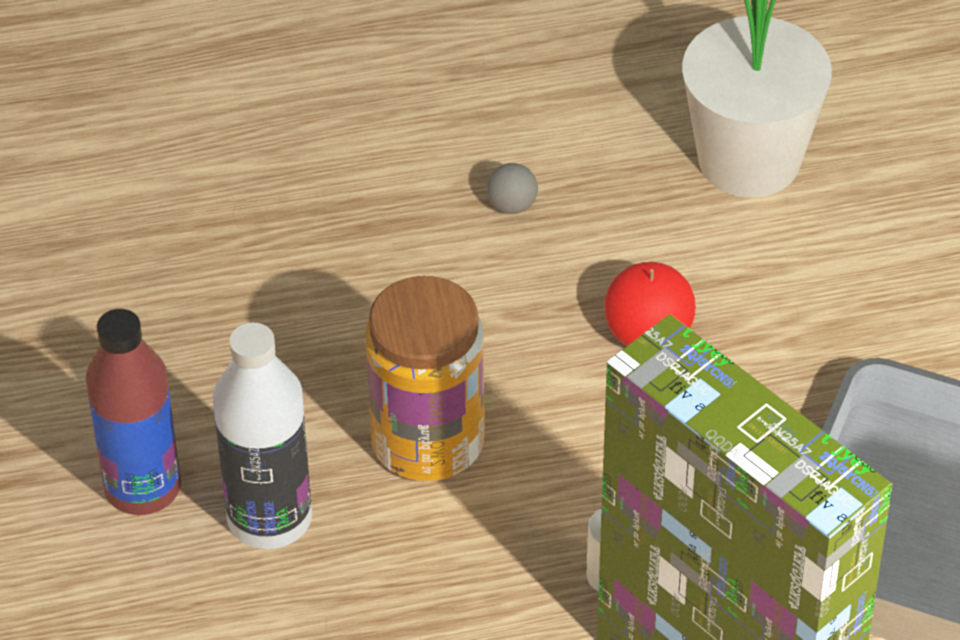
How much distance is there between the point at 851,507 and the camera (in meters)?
1.903

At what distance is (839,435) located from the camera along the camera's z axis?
2.328 m

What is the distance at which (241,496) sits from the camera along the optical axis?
2.228 meters

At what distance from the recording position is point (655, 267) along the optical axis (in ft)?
7.732

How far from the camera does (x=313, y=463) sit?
7.608 feet

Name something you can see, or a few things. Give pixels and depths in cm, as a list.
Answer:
- bottle [262, 443]: 217.6 cm
- jar [425, 378]: 221.0 cm

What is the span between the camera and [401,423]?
2.254 metres

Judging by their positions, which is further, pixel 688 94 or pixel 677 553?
pixel 688 94

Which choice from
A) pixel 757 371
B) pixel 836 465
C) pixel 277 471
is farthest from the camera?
pixel 757 371

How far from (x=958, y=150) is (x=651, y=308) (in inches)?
13.07

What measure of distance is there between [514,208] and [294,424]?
0.349 m

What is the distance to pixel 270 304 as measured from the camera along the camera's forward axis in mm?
2417

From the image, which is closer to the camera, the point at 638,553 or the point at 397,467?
the point at 638,553

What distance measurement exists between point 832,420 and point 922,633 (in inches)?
6.99

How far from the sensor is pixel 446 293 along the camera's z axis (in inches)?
87.95

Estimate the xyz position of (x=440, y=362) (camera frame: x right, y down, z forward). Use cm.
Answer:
(-2.7, 3.0, 220.4)

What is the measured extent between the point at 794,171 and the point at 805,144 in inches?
1.23

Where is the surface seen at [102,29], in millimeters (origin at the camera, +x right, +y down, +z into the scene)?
(-310, -238, 2607)
